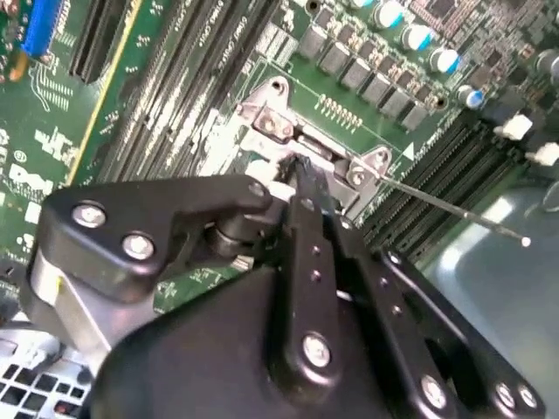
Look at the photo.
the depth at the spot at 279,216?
11.7 centimeters or so.
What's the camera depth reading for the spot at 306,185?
Approximately 14.1 centimeters.
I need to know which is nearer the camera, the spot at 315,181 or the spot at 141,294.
I'd say the spot at 141,294.
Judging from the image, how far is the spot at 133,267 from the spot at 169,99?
About 9.7 centimeters apart.
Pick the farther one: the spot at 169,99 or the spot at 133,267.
The spot at 169,99 is the more distant one.
